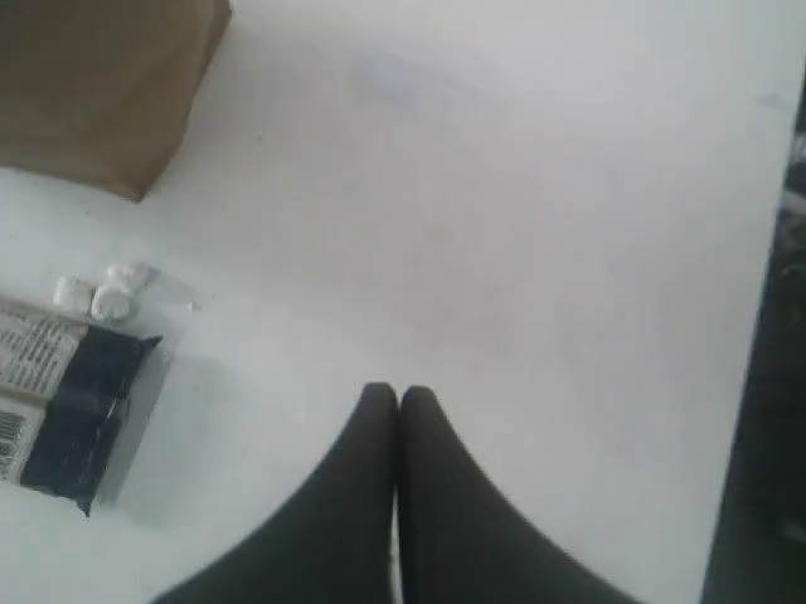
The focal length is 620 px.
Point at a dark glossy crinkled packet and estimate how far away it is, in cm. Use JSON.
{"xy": [68, 370], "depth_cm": 31.5}
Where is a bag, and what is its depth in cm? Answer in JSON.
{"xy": [102, 74], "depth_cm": 26.3}
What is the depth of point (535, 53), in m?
0.47
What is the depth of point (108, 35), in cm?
25.4
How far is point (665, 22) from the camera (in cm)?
50.0
